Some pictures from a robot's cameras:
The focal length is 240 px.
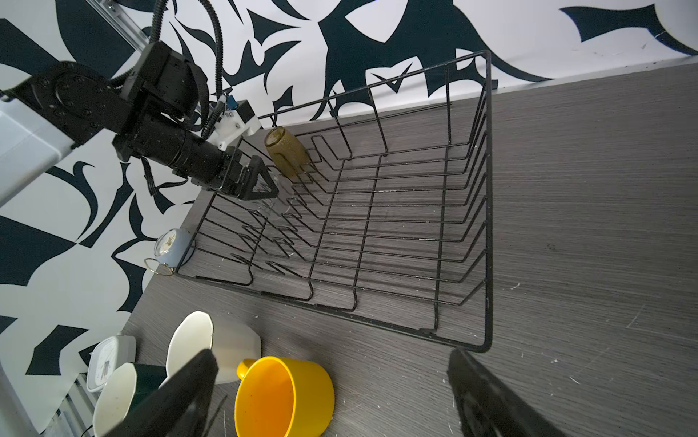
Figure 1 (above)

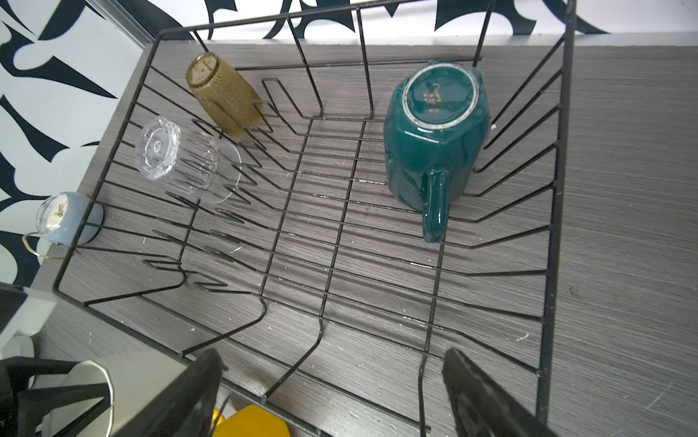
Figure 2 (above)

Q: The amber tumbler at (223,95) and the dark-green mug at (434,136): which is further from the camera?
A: amber tumbler
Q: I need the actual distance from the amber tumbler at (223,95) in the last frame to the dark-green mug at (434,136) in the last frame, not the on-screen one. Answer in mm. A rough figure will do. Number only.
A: 274
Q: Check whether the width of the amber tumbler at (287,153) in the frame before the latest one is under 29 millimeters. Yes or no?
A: No
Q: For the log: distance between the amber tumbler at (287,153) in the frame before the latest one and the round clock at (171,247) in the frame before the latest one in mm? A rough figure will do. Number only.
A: 355
